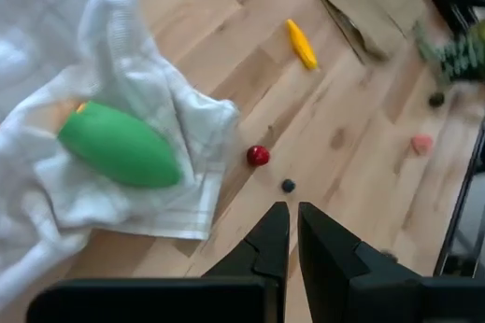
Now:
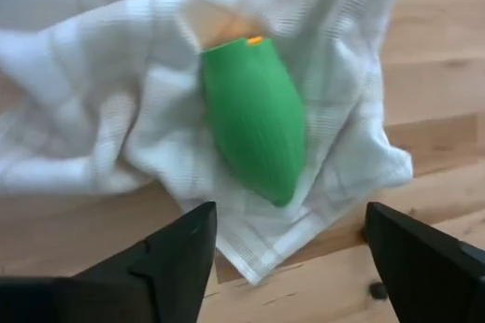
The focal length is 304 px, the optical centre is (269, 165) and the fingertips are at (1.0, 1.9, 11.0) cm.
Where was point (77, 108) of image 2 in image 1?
[8, 220]
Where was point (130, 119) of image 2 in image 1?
[46, 201]
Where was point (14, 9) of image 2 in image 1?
out of view
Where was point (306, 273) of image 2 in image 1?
[236, 209]
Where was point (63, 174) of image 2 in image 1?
[32, 260]
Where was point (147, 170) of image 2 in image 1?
[82, 223]
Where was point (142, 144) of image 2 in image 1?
[66, 210]
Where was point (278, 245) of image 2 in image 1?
[201, 207]
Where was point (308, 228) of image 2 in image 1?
[211, 183]
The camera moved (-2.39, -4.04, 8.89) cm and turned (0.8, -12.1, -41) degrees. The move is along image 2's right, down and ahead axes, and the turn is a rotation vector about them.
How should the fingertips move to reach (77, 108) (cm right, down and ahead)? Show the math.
Match in image 1: (8, 220)
Lens distortion: small
Corrected for the turn = (8, 220) rotated by (-0.8, 12.1, 41) degrees = (122, 77)
Parallax in x = 122 - 77 = 45 px
Pixels from centre = 122 - 269 = -147 px
Depth = (focal length * move right - pixels from centre * move ahead) / parallax = (304 * (-2.39) - (-147) * 8.89) / 45 = (-726.56 - (-1306.83)) / 45 = 580.27 / 45 = 12.9 cm
Right of the camera = (x - centre x) * depth / focal length = (77 - 269) * 12.9 / 304 = -8.1 cm
Down from the camera = (y - centre y) * depth / focal length = (108 - 165) * 12.9 / 304 = -2.4 cm
Offset = (right, down, depth) - fingertips = (-8.1, -2.4, 12.9) - (1.0, 1.9, 11.0) = (-9.1, -4.3, 1.9) cm
Would closing now pinch that exact spot? no
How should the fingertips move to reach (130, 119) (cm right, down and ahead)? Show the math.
Match in image 1: (46, 201)
Lens distortion: small
Corrected for the turn = (46, 201) rotated by (-0.8, 12.1, 41) degrees = (154, 84)
Parallax in y = 84 - 119 = -35 px
Pixels from centre = 84 - 165 = -81 px
Depth = (focal length * move down - pixels from centre * move ahead) / parallax = (304 * (-4.04) - (-81) * 8.89) / (-35) = (-1228.16 - (-720.09)) / (-35) = -508.07 / (-35) = 14.5 cm
Right of the camera = (x - centre x) * depth / focal length = (130 - 269) * 14.5 / 304 = -6.6 cm
Down from the camera = (y - centre y) * depth / focal length = (119 - 165) * 14.5 / 304 = -2.2 cm
Offset = (right, down, depth) - fingertips = (-6.6, -2.2, 14.5) - (1.0, 1.9, 11.0) = (-7.6, -4.1, 3.5) cm
Would closing now pinch that exact spot? no
